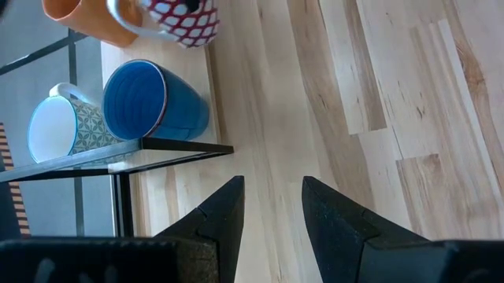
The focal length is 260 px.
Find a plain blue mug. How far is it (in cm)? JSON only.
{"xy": [154, 107], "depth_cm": 31.6}
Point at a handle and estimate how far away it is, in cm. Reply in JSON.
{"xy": [64, 89], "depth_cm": 31.7}
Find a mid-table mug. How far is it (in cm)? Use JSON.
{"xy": [186, 18], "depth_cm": 28.2}
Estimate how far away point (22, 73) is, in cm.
199.0
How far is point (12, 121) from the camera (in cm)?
197.0
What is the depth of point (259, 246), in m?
0.34
